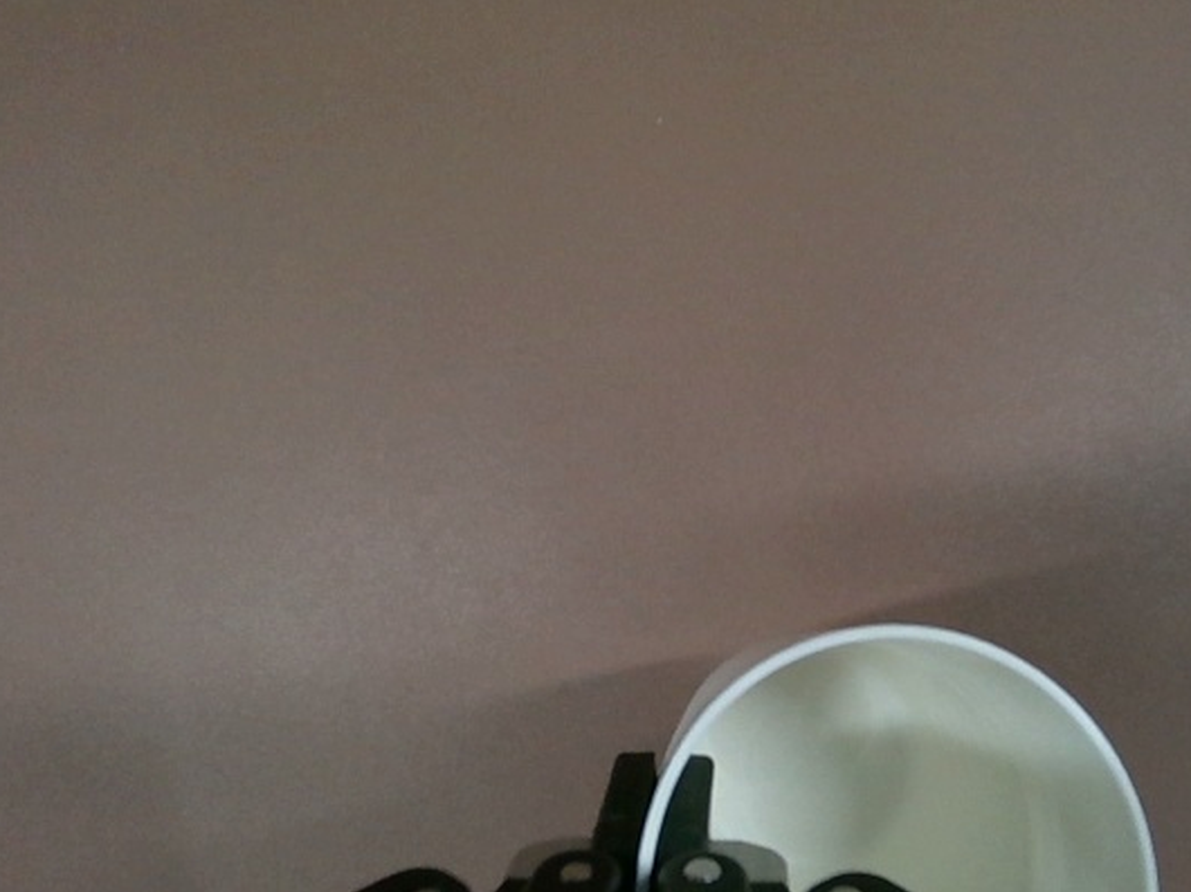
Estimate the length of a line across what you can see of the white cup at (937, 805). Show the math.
Physical size ≈ 8.6 cm
Opposite edges: (665, 757), (1150, 844)
Size in the image = √((1150 - 665)² + (844 - 757)²) = 493 px
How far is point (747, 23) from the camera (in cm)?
25.5
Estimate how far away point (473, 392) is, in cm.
25.2
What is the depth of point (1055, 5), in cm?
25.2
